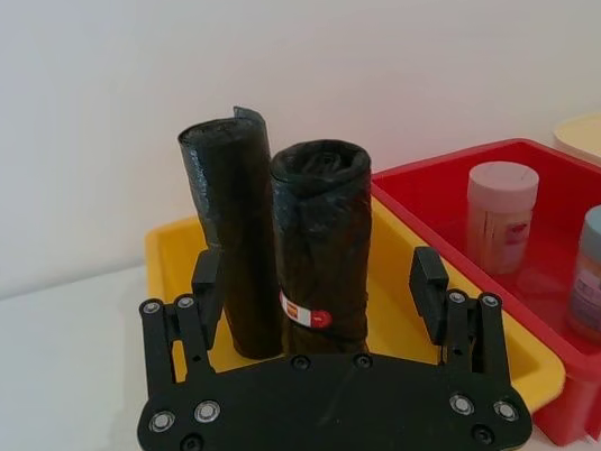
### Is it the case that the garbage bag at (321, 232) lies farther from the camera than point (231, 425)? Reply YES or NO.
YES

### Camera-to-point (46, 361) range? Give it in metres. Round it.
0.34

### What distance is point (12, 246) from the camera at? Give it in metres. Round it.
0.41

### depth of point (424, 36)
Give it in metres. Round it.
0.42

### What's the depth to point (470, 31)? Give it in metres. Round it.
0.43

